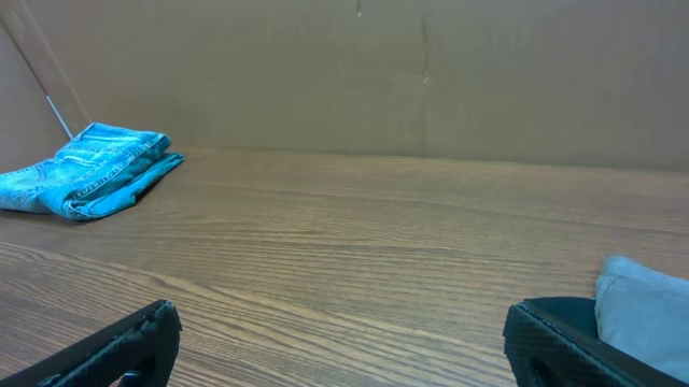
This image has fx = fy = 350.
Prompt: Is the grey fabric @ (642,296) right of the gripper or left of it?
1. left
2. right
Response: 2

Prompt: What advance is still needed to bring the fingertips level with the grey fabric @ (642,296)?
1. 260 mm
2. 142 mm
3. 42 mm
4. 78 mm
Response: 2

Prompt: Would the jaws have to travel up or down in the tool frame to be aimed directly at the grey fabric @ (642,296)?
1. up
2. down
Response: 2

